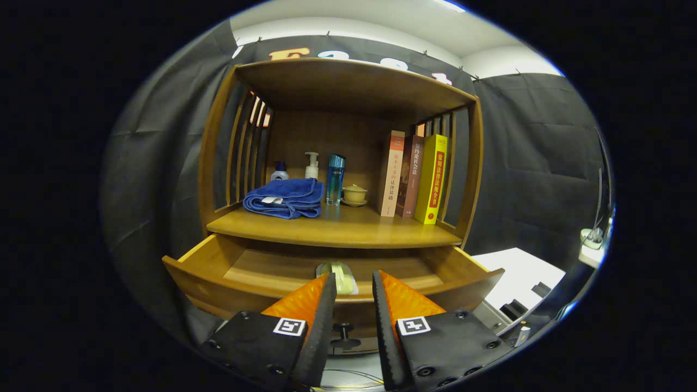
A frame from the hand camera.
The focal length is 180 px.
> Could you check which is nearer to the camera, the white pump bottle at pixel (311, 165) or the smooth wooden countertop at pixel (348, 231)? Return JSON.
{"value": "smooth wooden countertop"}
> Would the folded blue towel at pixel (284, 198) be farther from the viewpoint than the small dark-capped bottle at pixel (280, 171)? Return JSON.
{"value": false}
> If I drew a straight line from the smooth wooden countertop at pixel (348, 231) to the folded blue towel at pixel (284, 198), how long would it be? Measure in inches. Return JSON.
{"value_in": 7.3}
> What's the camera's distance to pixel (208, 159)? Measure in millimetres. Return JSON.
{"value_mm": 255}
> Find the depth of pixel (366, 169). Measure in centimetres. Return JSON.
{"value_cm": 68.3}
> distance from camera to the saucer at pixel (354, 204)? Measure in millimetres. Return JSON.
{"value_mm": 613}
